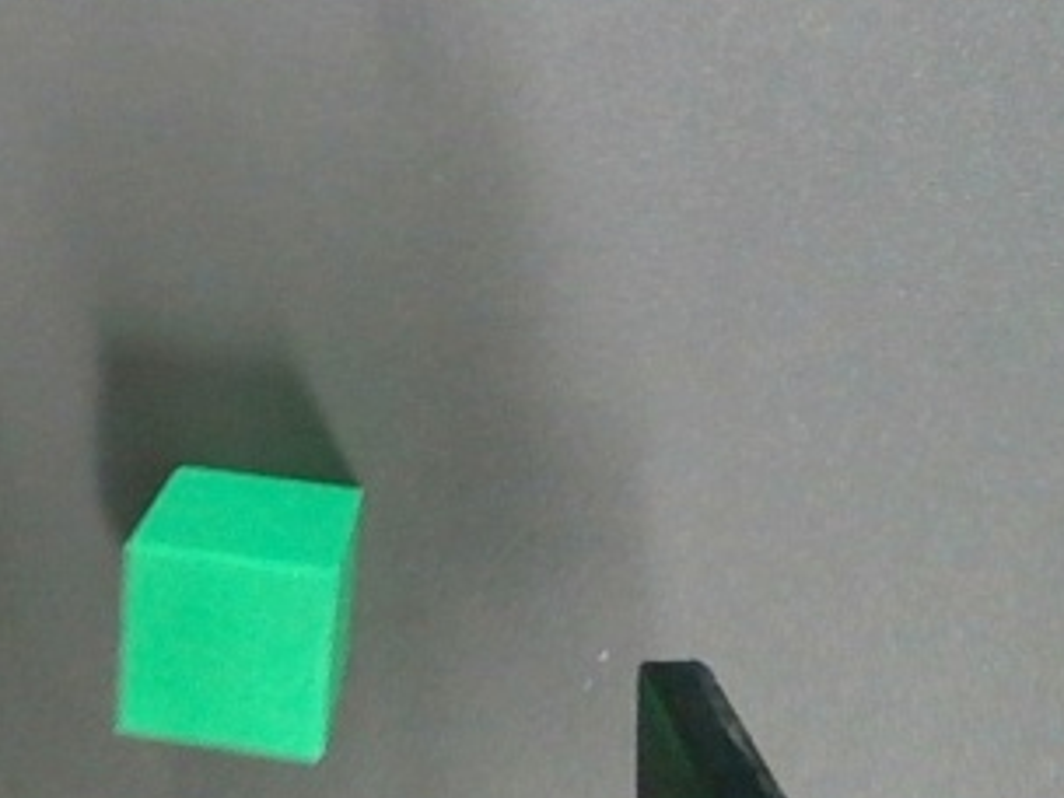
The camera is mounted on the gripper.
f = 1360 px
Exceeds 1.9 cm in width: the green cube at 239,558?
Yep.

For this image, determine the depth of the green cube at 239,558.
220 mm.

